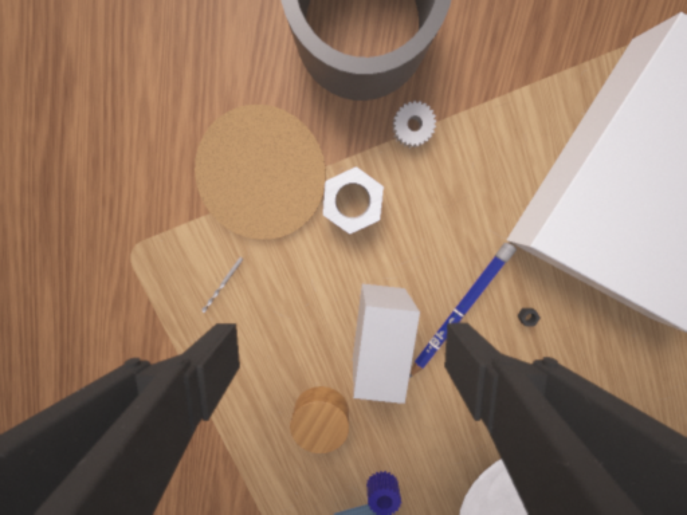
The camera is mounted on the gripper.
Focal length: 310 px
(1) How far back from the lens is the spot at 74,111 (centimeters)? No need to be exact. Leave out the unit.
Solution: 22
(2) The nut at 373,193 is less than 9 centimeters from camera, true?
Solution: no
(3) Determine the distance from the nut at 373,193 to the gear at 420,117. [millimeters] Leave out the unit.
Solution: 61
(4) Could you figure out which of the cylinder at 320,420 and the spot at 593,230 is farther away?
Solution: cylinder at 320,420
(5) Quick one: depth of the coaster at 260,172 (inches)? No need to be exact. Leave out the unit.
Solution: 9
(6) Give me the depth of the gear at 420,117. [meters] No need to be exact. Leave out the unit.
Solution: 0.21
